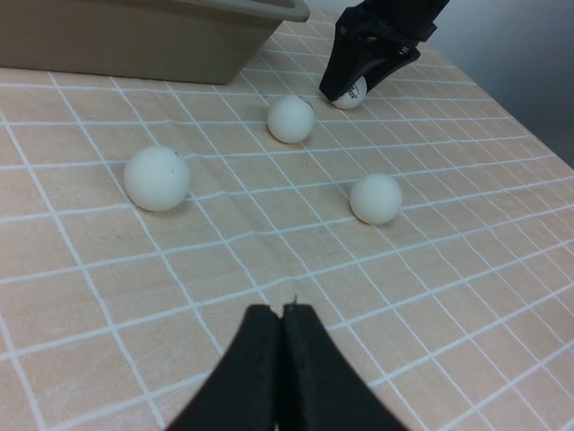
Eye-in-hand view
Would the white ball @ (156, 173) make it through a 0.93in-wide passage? Nope
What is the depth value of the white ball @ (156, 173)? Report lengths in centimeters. ~33.8cm
